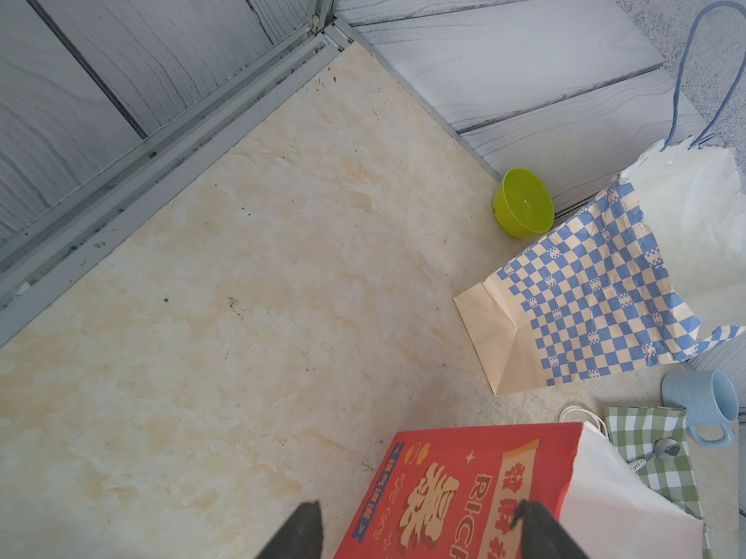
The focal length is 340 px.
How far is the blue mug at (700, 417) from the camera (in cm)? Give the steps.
Actual span ≈ 14.2 cm
Edges: (698, 371), (702, 446)
Span in pixels = √((702 - 698)² + (446 - 371)²) = 75 px
Depth = focal length × actual span / span in pixels = 340 × 14.2 / 75 = 64.4 cm
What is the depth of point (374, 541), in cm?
30.3
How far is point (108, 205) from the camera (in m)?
0.337
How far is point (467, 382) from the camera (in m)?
0.470
